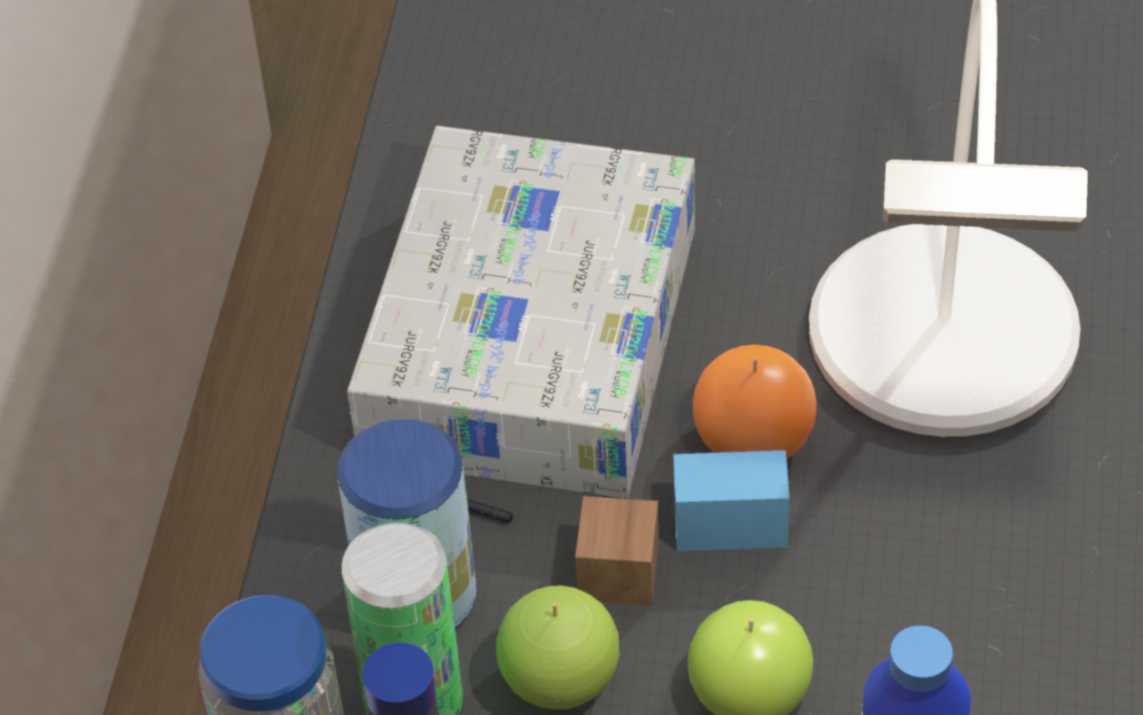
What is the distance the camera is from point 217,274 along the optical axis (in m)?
2.924

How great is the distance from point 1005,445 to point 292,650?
44.9 centimetres

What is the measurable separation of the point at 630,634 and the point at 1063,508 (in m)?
0.258

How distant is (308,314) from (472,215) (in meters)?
1.255

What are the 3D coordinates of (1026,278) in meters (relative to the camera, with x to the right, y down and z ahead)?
(0.270, -0.047, 1.717)

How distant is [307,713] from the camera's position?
1.466m

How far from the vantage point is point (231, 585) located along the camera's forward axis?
2.729 meters

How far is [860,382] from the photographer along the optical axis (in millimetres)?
1671

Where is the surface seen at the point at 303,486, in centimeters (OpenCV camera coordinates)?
(-15.4, 7.4, 166.1)

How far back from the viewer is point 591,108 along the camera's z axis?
1.846 metres

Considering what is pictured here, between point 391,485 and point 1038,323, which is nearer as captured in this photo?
point 391,485

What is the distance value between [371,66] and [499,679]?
167.8cm

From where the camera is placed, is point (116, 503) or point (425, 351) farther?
point (116, 503)

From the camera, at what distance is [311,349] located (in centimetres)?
172.7

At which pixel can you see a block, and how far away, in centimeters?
(731, 500), 158.7 centimeters

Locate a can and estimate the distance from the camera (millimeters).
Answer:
(404, 601), 1447 millimeters

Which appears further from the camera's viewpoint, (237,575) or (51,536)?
(237,575)

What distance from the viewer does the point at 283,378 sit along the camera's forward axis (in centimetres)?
288.8

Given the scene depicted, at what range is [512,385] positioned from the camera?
1621 mm
